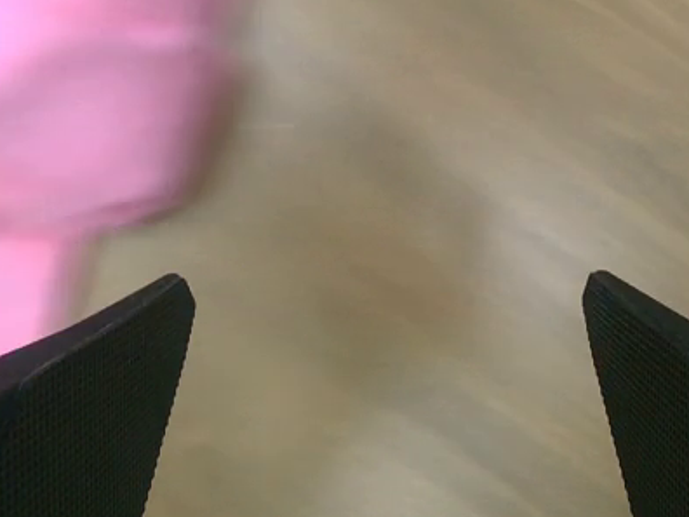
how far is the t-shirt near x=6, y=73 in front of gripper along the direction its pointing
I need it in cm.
13 cm

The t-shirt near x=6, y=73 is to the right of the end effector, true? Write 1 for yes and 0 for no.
0

